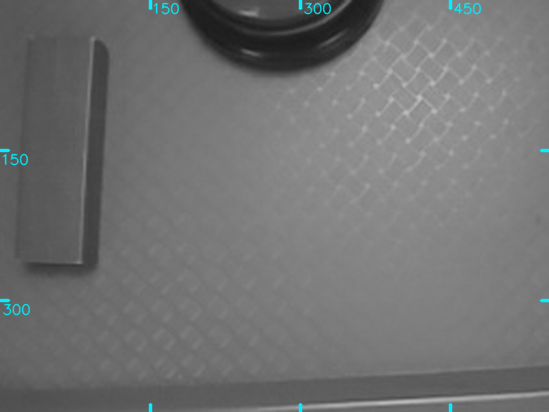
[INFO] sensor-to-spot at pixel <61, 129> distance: 296 mm
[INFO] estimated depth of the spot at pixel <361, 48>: 297 mm
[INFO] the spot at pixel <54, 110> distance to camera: 298 mm
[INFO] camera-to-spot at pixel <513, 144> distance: 283 mm
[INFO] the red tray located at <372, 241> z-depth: 286 mm
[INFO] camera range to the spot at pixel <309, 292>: 287 mm
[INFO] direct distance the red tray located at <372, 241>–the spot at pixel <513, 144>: 70 mm
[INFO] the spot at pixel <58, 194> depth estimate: 293 mm
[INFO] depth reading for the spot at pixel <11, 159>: 310 mm
